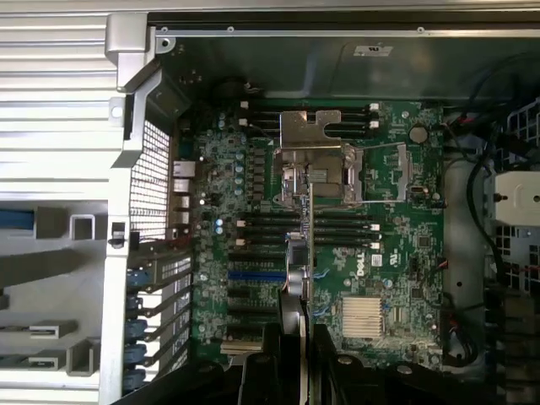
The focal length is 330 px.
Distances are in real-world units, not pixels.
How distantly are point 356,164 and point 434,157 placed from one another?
0.092 m

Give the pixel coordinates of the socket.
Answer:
[316, 169]

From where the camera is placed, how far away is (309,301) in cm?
13.4

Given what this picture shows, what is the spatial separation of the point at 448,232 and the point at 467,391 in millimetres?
332

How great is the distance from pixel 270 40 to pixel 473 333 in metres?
0.373

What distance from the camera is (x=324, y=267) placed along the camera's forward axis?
0.381 metres

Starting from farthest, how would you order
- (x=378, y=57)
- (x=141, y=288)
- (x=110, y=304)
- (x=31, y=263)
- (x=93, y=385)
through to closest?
(x=93, y=385) > (x=31, y=263) > (x=378, y=57) > (x=141, y=288) > (x=110, y=304)

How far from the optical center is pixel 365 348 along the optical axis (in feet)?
1.223

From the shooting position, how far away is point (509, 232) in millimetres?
349

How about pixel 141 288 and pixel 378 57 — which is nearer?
pixel 141 288

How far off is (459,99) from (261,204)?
25.6 centimetres

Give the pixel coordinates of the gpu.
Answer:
(305, 245)

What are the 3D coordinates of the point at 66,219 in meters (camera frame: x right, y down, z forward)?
(-0.258, 0.017, 0.418)

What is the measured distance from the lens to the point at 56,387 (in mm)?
407

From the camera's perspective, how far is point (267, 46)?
284mm

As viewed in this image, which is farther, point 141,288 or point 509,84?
point 509,84

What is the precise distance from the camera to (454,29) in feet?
0.830

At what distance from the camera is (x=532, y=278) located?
0.318m

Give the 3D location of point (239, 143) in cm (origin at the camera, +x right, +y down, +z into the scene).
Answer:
(-3.5, -7.5, 39.3)
